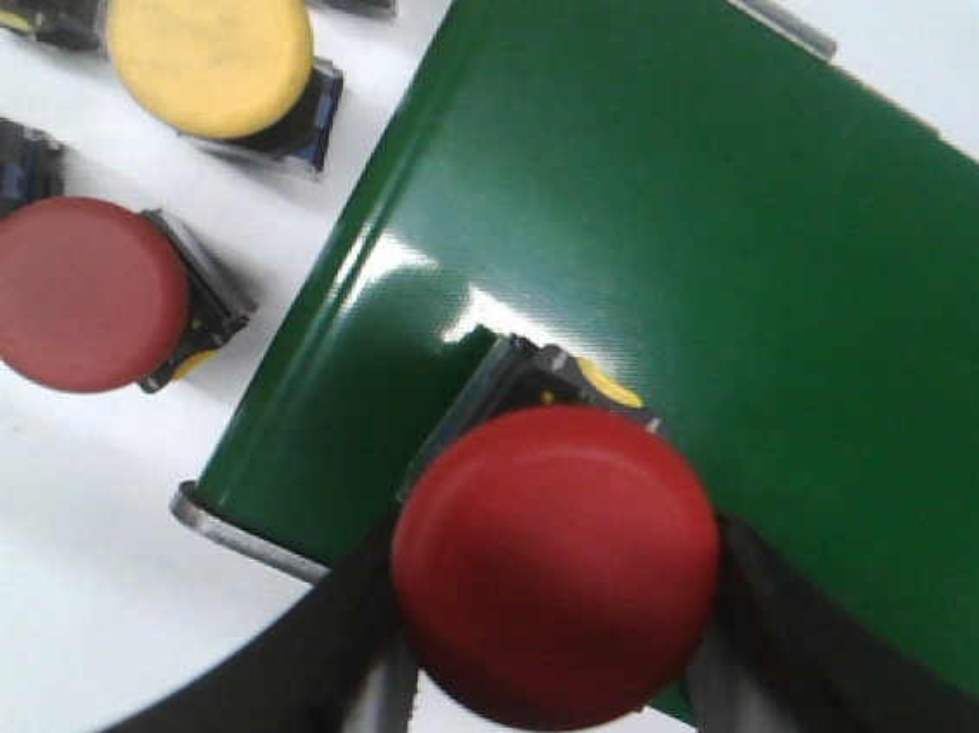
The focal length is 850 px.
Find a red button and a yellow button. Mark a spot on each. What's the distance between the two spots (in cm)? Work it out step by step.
Red button: at (94, 285), depth ≈ 16.4 cm
Yellow button: at (217, 68), depth ≈ 16.5 cm
Difference in the image plane ≈ 4.8 cm
Depth difference = 16.5 − 16.4 = 0.1 cm
Distance = √(difference in the image plane² + depth difference²) = √(4.8² + 0.1²) = 4.8 cm
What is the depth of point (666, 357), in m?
0.191
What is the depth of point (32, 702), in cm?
23.9
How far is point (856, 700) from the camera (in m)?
0.073
